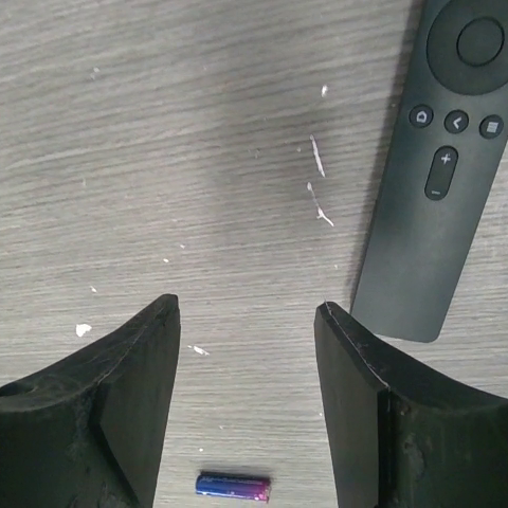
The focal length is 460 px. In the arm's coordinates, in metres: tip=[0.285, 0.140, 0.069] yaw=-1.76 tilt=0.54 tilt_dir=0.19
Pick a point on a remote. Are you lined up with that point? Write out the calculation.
Remote: pixel (478, 37)
Where the gripper would land: (277, 245)
Error right in the picture ≈ 0.067 m
Error up in the picture ≈ 0.082 m
Picture right, in the arm's axes = (cos(yaw), sin(yaw)) = (cos(-1.76), sin(-1.76)) = (-0.188, -0.982)
Picture up, in the arm's axes = (-sin(yaw), cos(yaw)) = (0.982, -0.188)
Move = error right × picture right + error up × picture up = 0.067 × (-0.188, -0.982) + 0.082 × (0.982, -0.188) = (0.068, -0.081) m
Goal = tip + move = (0.285, 0.140) + (0.068, -0.081) = (0.353, 0.059) m
Length of the move = √(0.068² + (-0.081)²) = 0.106 m
Lined up (within 0.02 m)? 0.106 ≥ 0.02, so no
